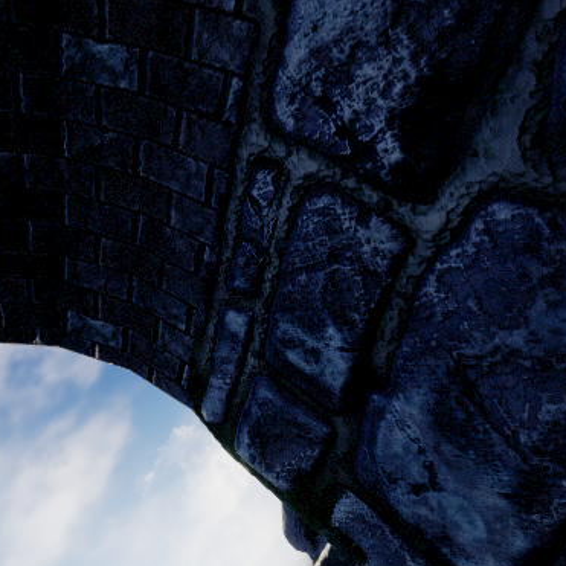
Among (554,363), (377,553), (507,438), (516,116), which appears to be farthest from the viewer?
(377,553)

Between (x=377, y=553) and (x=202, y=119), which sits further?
(x=377, y=553)

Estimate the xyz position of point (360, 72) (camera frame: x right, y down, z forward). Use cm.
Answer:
(21, -57, 130)

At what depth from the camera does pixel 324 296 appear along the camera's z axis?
170cm

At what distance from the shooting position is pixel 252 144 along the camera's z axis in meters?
1.59

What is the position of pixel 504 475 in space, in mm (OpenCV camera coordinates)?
(618, 538, 1623)

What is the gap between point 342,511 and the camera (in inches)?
83.1

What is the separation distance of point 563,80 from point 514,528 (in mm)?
1289

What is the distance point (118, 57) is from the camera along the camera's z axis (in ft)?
5.24

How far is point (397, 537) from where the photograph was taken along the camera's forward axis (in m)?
1.99

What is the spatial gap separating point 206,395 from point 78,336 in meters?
0.76

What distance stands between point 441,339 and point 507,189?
0.48 meters

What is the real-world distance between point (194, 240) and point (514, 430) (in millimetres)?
1199

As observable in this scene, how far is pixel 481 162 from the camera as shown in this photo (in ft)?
4.12

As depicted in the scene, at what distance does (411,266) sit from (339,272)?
0.23m

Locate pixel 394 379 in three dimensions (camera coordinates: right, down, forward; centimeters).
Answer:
(34, 29, 169)

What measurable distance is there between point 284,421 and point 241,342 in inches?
14.1

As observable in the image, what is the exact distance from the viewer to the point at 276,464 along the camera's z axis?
2.23 m

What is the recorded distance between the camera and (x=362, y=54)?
128cm

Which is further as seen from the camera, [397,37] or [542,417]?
[542,417]

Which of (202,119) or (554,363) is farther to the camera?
(202,119)

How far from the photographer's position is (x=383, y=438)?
1.82 metres

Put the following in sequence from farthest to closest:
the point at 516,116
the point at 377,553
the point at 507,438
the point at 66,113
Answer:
the point at 377,553
the point at 66,113
the point at 507,438
the point at 516,116
